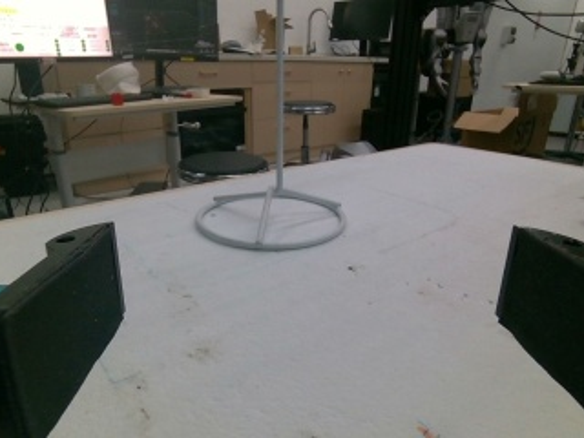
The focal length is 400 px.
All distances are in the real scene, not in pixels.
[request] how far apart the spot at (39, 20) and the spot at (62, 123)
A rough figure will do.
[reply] Approx. 37 cm
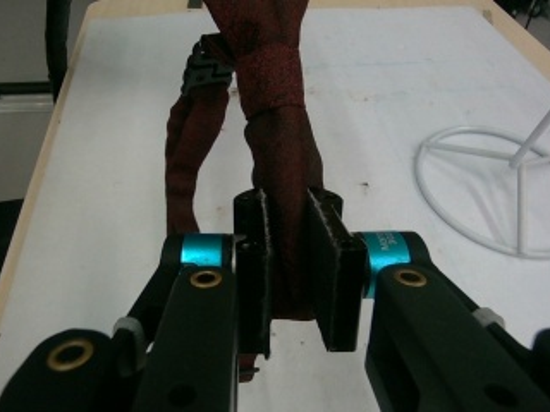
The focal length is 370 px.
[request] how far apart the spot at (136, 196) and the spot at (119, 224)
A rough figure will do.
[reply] Approx. 3 cm
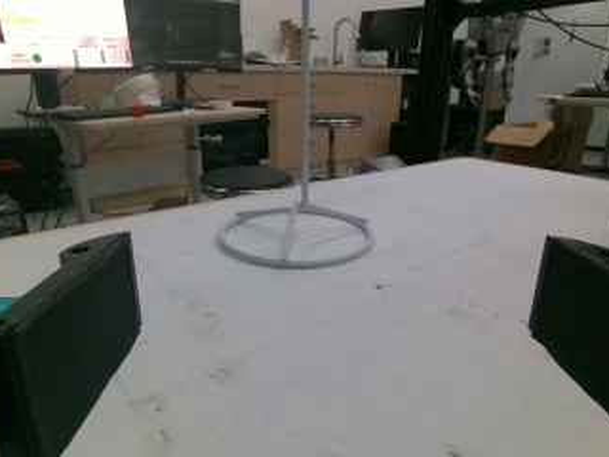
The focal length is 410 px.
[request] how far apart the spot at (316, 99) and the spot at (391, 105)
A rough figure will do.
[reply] Approx. 78 cm
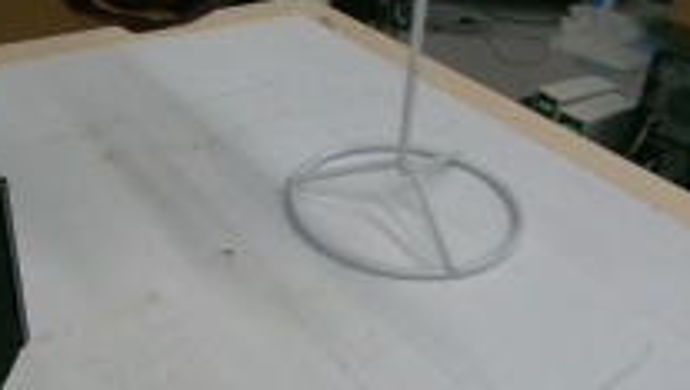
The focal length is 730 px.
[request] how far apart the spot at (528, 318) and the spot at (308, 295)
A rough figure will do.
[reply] Approx. 11 cm
